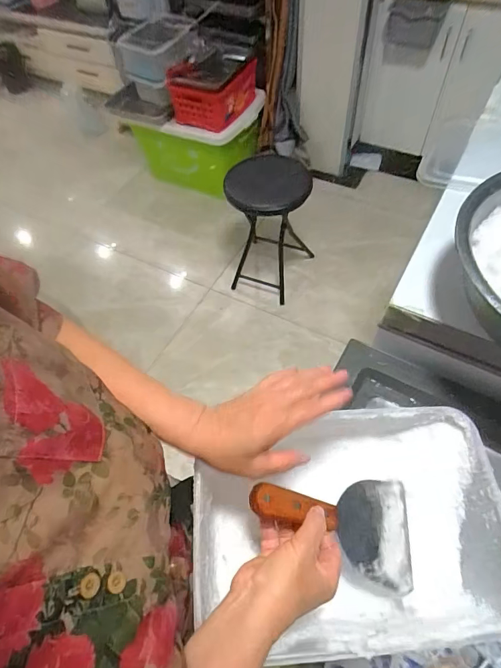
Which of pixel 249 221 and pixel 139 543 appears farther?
pixel 249 221

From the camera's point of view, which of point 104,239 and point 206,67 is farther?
point 104,239

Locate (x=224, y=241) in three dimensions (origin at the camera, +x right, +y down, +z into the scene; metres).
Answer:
(-0.116, -0.417, 1.758)

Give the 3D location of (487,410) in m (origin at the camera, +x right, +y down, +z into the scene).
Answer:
(0.331, 0.107, 0.547)

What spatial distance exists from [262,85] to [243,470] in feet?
5.644

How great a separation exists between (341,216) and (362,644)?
163.3 centimetres

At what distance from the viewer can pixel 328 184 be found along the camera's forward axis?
1.804 meters

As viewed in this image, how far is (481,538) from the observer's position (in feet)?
1.360

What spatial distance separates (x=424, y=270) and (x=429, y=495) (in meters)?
0.322

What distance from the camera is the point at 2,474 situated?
0.213 m

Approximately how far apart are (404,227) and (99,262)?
4.981ft

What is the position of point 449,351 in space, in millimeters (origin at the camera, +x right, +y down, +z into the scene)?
(277, 24, 544)

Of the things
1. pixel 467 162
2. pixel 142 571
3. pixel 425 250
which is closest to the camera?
pixel 142 571

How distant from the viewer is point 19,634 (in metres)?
0.193

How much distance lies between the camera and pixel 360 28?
1.349 m

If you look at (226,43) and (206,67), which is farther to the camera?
(226,43)

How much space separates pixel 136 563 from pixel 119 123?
2.695 metres

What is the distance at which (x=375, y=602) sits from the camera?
421 mm

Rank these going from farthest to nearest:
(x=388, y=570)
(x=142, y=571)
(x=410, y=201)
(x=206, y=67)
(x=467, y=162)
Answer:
(x=410, y=201), (x=206, y=67), (x=467, y=162), (x=388, y=570), (x=142, y=571)

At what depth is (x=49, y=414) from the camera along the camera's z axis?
242 millimetres

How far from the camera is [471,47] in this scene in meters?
1.497

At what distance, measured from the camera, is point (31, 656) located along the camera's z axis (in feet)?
0.638

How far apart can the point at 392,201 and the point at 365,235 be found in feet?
0.630
